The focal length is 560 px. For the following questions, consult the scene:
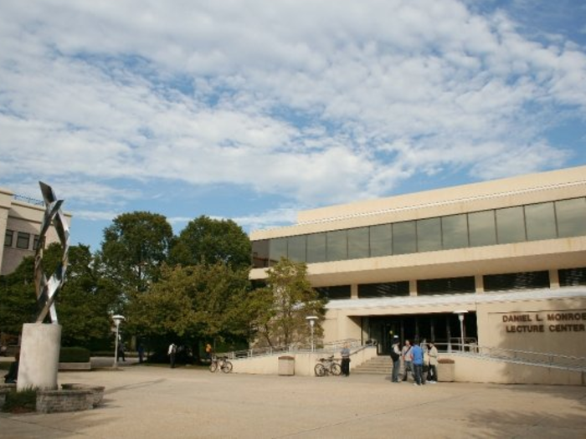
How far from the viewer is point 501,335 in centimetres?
3014

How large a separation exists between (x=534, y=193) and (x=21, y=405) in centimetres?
2694

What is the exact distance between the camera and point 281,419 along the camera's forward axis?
453 inches

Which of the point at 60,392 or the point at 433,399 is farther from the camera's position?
the point at 433,399

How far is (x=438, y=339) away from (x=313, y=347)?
908 cm

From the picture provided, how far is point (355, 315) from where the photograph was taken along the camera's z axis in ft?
122

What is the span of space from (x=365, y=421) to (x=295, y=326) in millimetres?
23786

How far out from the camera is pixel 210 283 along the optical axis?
36062 mm

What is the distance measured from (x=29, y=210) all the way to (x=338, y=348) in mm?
42131

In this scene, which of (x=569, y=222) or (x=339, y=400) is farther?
(x=569, y=222)

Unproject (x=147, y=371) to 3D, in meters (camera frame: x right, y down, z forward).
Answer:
(-7.83, 8.22, 29.98)

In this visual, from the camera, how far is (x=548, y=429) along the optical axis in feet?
32.8

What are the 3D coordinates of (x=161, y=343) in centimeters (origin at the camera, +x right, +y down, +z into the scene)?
(-958, 900, 4038)

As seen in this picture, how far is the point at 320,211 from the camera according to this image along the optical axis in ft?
144

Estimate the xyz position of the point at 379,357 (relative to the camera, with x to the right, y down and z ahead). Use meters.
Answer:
(5.20, 8.29, 33.38)

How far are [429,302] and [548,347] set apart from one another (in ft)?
26.1

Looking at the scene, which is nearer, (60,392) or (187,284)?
(60,392)

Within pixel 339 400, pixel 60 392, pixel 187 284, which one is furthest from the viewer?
pixel 187 284

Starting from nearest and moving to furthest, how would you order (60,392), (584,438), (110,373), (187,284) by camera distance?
1. (584,438)
2. (60,392)
3. (110,373)
4. (187,284)

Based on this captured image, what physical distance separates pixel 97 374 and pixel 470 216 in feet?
72.3

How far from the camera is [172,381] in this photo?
2278 cm

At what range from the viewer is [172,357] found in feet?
111

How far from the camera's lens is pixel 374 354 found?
3372 cm
